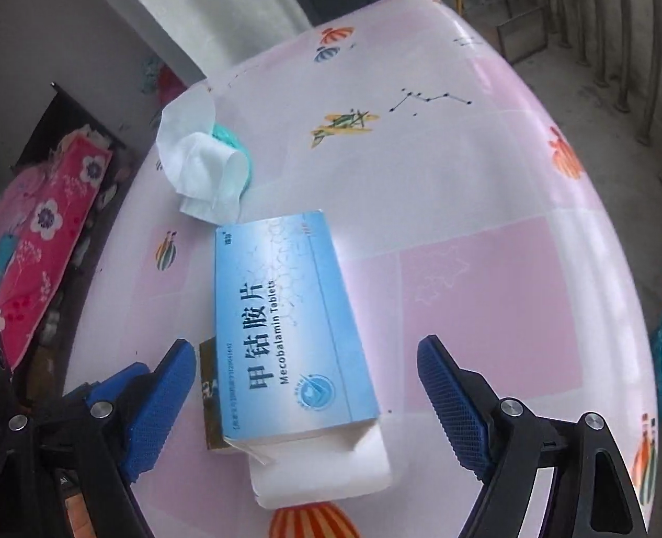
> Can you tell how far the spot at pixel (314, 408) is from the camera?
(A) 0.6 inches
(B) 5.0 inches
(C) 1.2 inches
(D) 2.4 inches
B
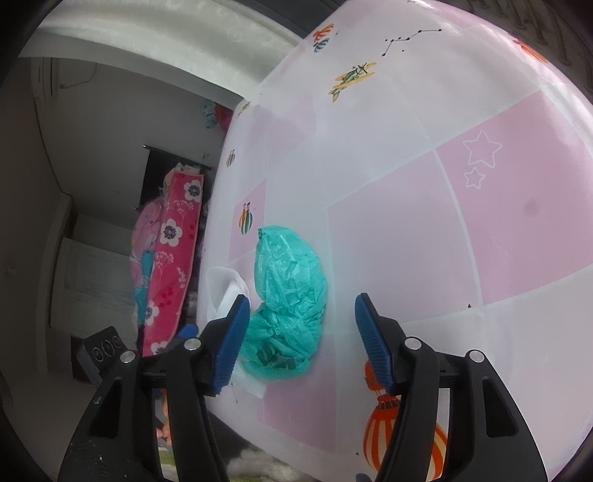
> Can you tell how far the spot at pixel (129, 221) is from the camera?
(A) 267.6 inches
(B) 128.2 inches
B
